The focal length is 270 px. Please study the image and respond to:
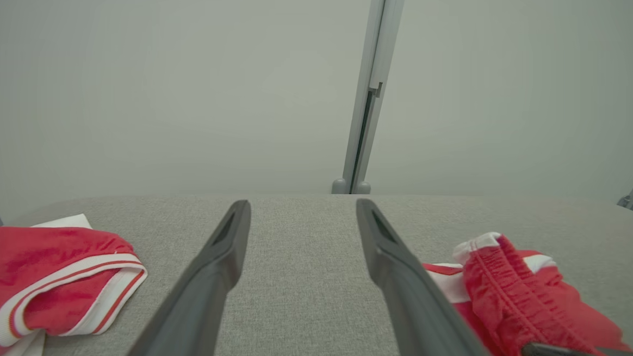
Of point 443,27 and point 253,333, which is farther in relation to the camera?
point 443,27

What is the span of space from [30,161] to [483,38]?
1.128 meters

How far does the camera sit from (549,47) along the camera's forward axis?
0.645 m

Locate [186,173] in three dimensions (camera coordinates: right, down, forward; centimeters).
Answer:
(-34.1, -1.3, 69.3)

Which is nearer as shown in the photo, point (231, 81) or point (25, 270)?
point (25, 270)

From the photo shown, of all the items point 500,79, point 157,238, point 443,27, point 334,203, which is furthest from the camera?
point 500,79

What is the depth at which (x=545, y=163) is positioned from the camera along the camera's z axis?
31.46 inches

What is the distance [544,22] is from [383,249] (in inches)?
32.84

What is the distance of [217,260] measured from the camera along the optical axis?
0.248 feet

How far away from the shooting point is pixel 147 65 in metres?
0.567

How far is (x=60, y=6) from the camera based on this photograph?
19.44 inches

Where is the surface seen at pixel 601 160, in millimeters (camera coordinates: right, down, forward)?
(886, -55, 816)

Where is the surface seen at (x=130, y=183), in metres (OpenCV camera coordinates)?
(-0.491, 0.014, 0.683)

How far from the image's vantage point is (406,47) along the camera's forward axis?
0.615 meters

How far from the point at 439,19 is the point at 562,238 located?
1.623 ft

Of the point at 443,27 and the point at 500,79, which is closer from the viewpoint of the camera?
the point at 443,27

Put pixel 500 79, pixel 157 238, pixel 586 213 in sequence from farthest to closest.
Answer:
pixel 500 79 → pixel 586 213 → pixel 157 238

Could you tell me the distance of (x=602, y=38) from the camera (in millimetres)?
646

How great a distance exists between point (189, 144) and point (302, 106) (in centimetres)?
29.6

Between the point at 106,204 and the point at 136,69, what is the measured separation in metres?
0.354

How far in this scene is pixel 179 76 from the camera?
58.8 cm

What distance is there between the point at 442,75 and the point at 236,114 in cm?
50.4

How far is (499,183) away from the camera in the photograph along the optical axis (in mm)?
817
